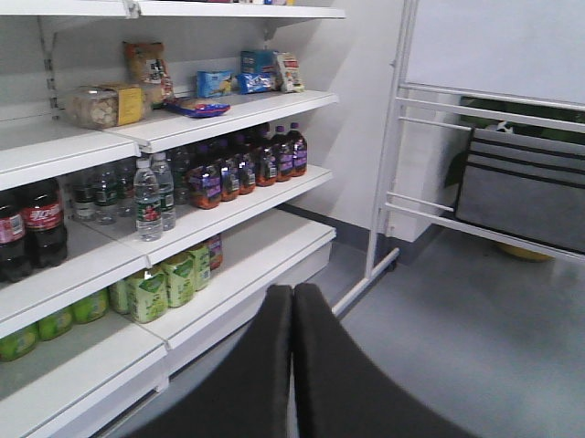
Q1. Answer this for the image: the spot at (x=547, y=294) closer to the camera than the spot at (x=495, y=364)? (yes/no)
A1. no

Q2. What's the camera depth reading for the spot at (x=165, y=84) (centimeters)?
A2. 137cm

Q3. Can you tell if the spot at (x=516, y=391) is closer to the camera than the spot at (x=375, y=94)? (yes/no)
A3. yes

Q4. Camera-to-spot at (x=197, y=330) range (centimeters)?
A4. 131cm

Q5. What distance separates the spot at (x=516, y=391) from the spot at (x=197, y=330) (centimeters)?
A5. 95cm

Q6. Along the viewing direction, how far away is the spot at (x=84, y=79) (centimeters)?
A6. 125cm

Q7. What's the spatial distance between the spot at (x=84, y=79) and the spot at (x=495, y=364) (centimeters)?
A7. 149cm

